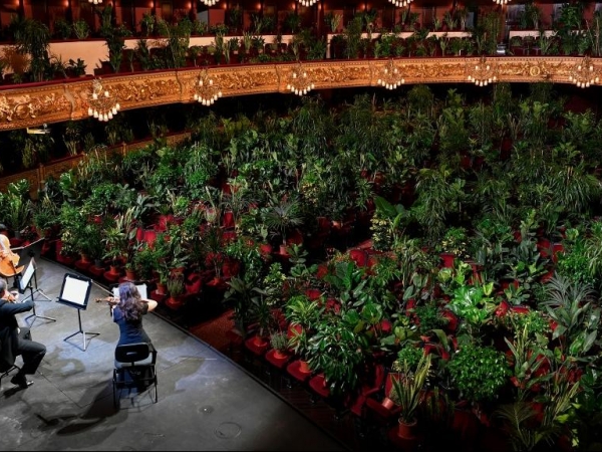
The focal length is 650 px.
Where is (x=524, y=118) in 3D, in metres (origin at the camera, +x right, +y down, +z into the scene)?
(5.87, -2.83, 17.16)

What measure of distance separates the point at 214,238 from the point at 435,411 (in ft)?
15.5

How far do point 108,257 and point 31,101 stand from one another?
4578 mm

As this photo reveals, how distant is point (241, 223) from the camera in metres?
11.0

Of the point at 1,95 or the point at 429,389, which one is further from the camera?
the point at 1,95

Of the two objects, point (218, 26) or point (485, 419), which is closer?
point (485, 419)

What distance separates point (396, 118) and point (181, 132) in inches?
246

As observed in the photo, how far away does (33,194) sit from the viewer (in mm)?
14138

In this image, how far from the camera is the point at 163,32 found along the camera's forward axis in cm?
1678

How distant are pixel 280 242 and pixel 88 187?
157 inches

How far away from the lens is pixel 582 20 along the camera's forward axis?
70.8ft

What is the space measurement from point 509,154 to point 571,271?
7529 mm

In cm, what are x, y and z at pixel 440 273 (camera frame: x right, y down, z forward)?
(191, 65, 889)

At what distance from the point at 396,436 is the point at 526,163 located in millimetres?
7927

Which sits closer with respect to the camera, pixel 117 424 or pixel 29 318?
pixel 117 424

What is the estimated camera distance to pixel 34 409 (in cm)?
660

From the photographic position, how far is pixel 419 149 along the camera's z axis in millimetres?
15400

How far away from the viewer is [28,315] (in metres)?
8.51

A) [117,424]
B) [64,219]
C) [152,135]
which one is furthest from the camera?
[152,135]

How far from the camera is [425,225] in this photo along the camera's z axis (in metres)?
11.1

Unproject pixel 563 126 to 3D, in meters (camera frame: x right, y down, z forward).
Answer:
(7.30, -2.78, 18.18)

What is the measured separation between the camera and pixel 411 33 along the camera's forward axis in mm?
23073

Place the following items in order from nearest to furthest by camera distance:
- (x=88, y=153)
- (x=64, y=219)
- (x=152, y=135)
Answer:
(x=64, y=219), (x=88, y=153), (x=152, y=135)
